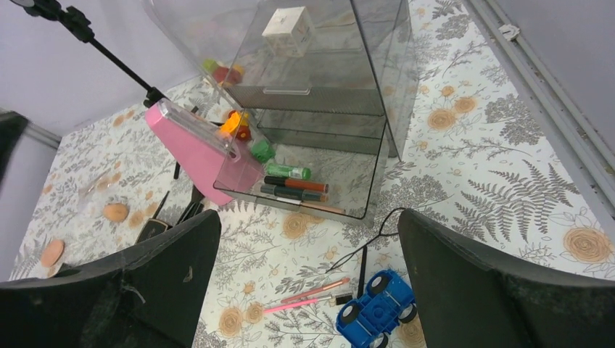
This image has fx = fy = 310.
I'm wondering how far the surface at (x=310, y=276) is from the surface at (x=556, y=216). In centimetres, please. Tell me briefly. Approximately 31.8 cm.
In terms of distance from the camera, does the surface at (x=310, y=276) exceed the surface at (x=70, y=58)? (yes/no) No.
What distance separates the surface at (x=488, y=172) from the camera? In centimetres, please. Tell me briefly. Approximately 42.0 cm.
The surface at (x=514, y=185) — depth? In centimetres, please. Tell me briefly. The camera is 40.0 cm from the surface at (x=514, y=185).
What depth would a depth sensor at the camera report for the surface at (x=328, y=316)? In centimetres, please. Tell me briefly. The camera is 41.6 cm from the surface at (x=328, y=316).
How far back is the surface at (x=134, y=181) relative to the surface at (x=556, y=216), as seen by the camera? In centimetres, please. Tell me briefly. 33.5 cm more distance.
